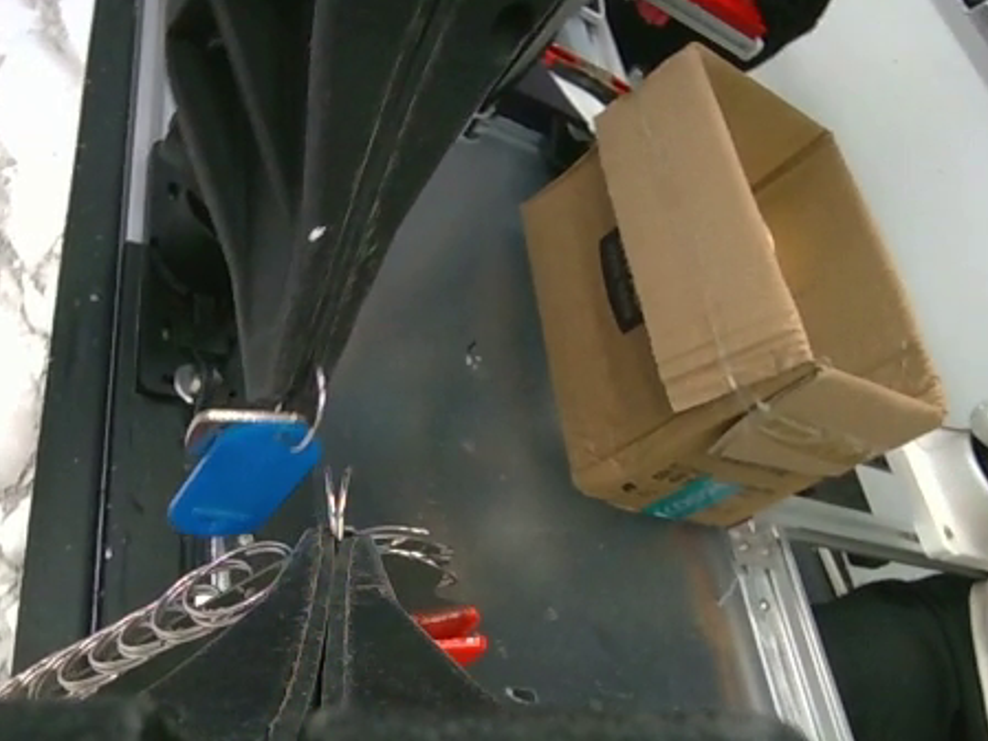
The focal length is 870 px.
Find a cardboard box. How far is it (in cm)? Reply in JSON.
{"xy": [738, 357], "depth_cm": 50.9}
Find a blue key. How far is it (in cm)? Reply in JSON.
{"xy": [254, 462], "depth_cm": 17.7}
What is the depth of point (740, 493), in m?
0.640
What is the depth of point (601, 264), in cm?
64.4
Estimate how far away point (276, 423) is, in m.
0.171
